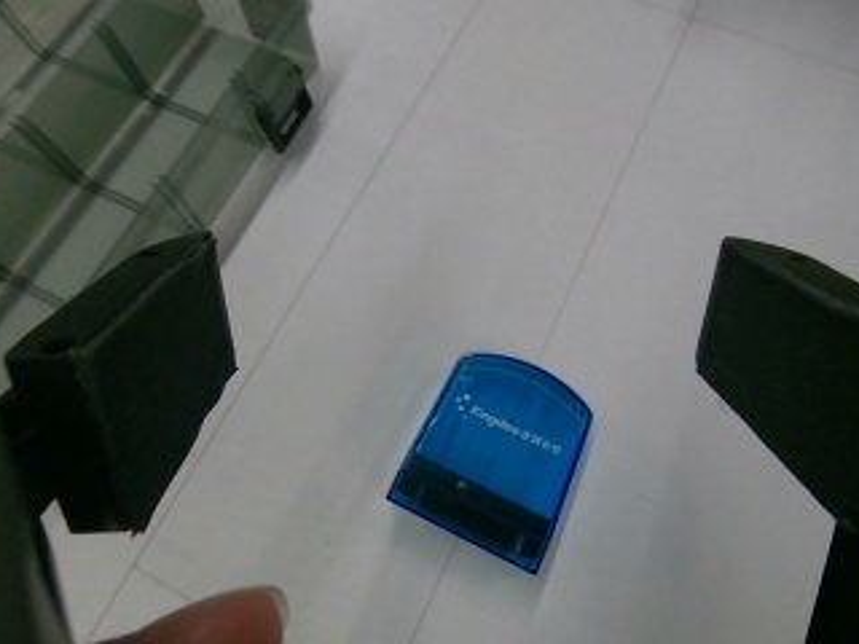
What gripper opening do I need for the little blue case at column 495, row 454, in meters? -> Looks like 0.049 meters.
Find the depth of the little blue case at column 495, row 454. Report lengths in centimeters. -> Approximately 18.2 centimeters.
